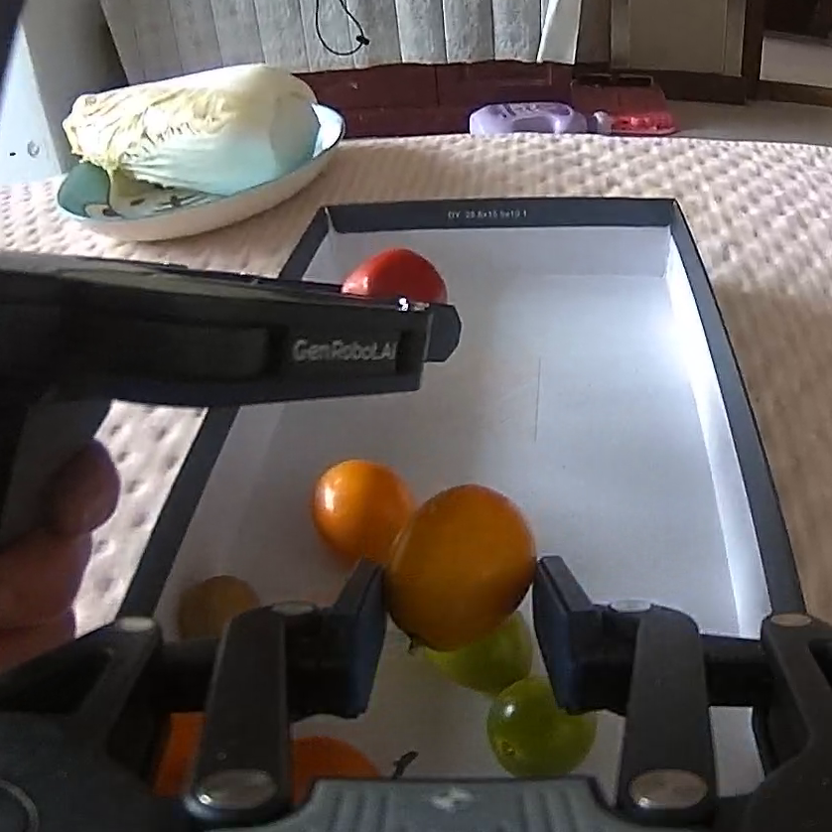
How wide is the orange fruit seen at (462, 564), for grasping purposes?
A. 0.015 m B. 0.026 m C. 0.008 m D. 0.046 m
B
